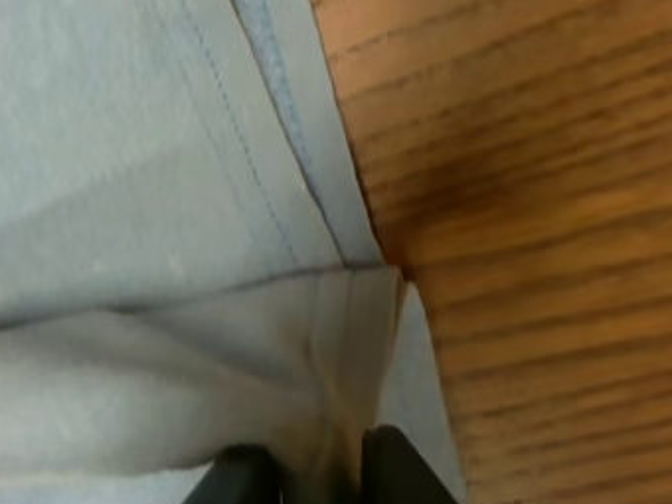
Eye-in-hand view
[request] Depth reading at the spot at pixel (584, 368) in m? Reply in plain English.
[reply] It's about 0.142 meters away.
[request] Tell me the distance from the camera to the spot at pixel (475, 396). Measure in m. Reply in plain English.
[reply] About 0.144 meters.
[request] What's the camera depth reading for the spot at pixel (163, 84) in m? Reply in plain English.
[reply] Roughly 0.134 meters from the viewpoint.
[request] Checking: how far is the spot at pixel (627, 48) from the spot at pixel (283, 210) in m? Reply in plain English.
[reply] It's about 0.078 meters.
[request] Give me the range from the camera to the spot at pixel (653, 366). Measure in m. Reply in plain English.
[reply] Roughly 0.141 meters from the viewpoint.
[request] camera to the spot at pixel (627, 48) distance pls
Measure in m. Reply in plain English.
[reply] Roughly 0.129 meters.
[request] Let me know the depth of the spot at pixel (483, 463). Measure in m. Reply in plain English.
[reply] The depth is 0.147 meters.
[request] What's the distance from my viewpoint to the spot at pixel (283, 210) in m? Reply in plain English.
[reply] The camera is 0.138 meters from the spot at pixel (283, 210).
